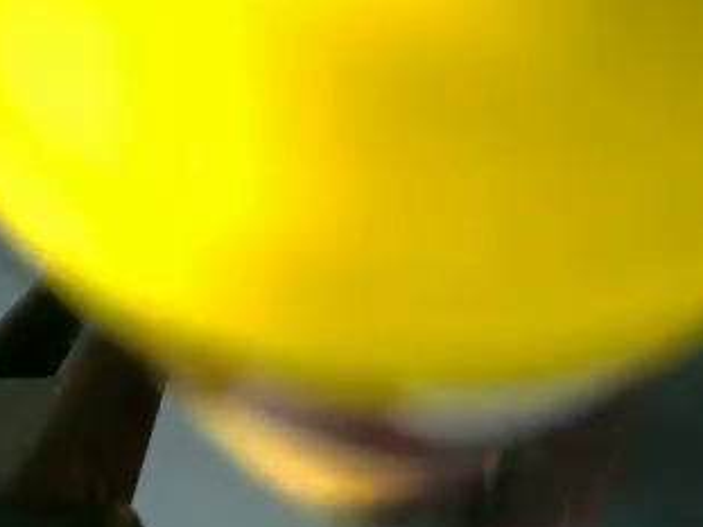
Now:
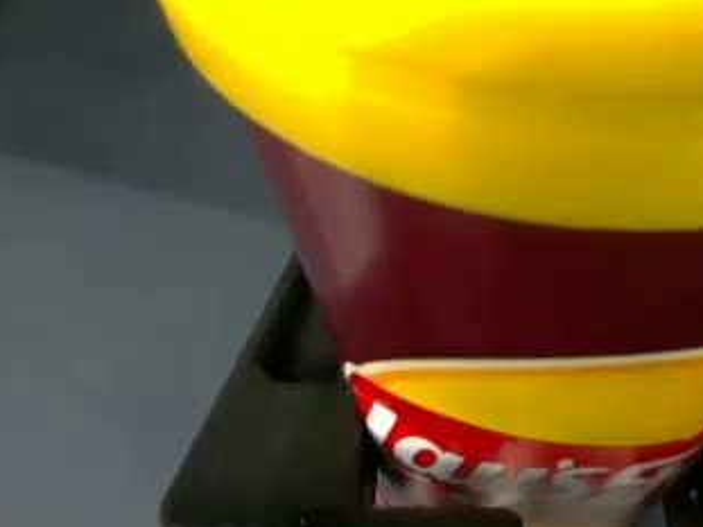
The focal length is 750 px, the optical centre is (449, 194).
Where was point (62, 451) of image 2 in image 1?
out of view
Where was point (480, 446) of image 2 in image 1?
out of view
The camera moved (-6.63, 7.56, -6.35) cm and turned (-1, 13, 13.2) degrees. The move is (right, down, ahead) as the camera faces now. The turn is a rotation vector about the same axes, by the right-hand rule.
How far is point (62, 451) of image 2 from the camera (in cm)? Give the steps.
Match in image 1: out of view, so can't triangulate
Depth ~ 23.2 cm
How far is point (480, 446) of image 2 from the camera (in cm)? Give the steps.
Match in image 1: out of view, so can't triangulate
Depth ~ 7.0 cm
